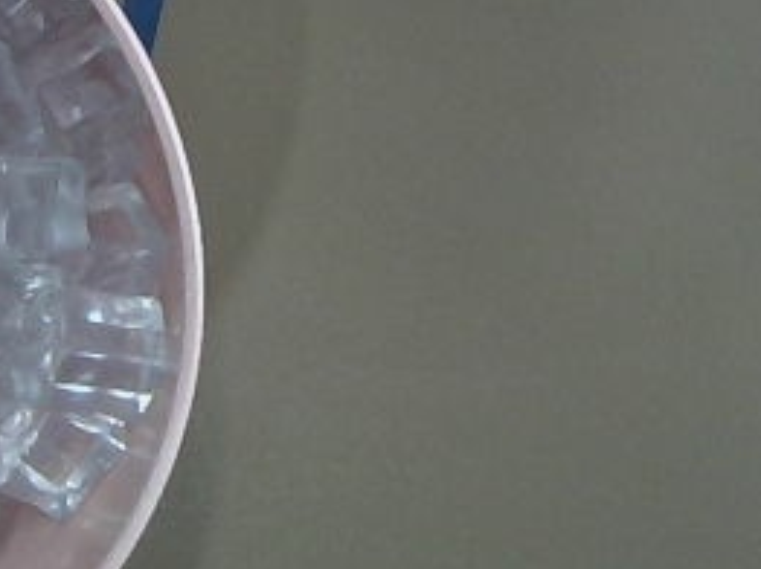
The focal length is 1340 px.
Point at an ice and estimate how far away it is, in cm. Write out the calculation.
Position in the image: (21, 207)
Edges: (15, 158), (15, 256)
Span in pixels = 256 - 158 = 98 px
True span ≈ 2.2 cm
Distance = focal length * true span / span in pixels = 1340 * 2.2 / 98 = 30.1 cm
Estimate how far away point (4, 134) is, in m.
0.293
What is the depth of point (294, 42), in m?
0.350
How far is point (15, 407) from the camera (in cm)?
29.7
